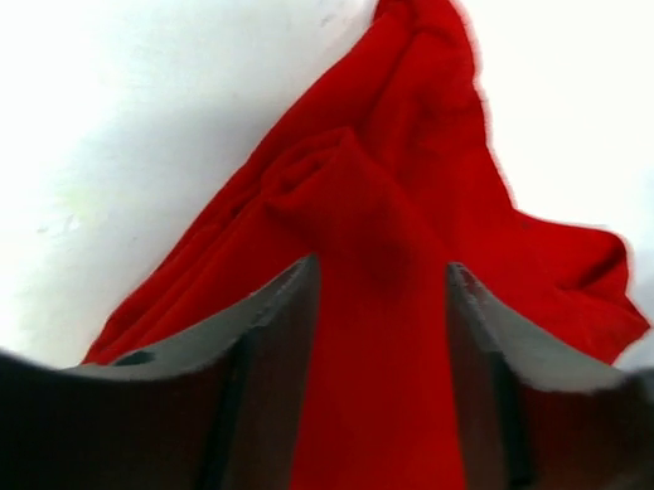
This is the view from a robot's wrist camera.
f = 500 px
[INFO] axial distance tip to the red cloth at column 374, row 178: 0.049 metres
